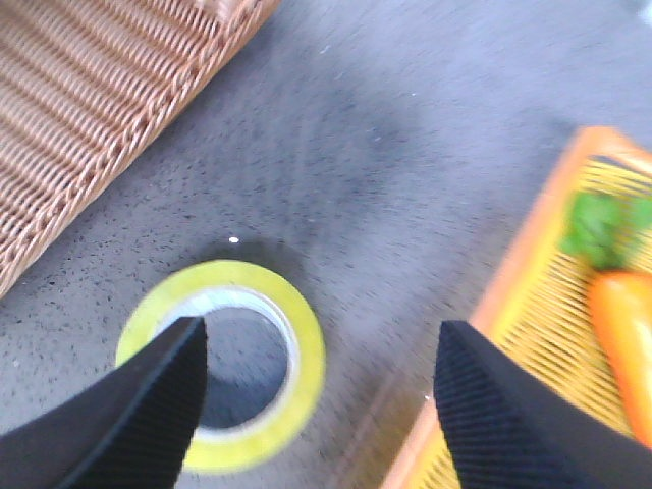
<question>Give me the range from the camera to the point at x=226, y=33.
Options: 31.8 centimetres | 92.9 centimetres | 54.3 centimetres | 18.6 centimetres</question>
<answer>31.8 centimetres</answer>
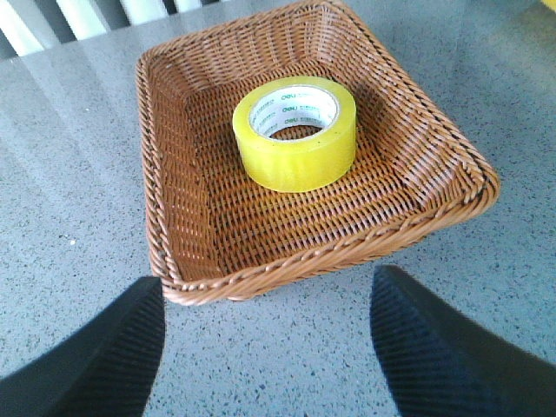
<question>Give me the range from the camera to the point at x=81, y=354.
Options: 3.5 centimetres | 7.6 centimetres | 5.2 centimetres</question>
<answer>7.6 centimetres</answer>
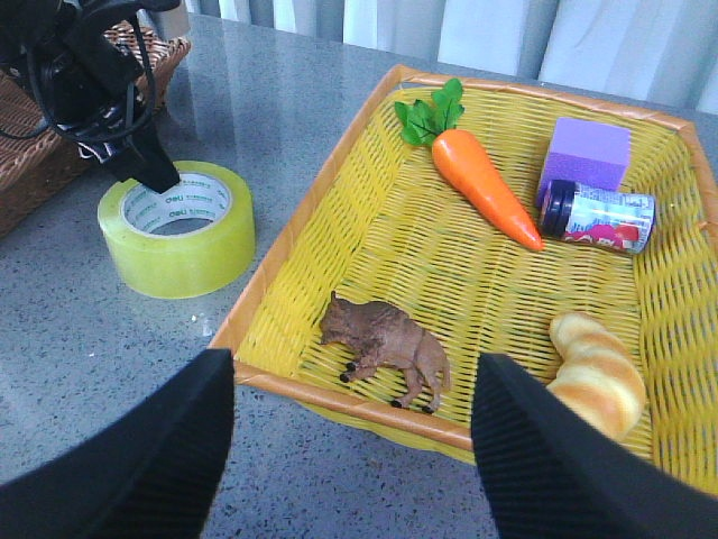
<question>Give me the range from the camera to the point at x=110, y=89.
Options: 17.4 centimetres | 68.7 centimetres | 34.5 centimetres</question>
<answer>34.5 centimetres</answer>
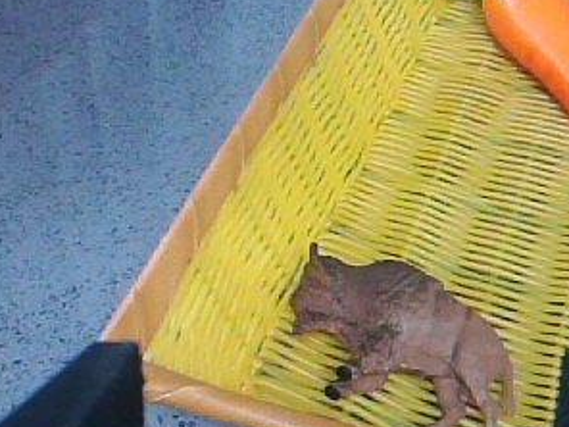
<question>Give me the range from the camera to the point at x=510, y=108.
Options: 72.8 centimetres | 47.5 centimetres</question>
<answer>47.5 centimetres</answer>
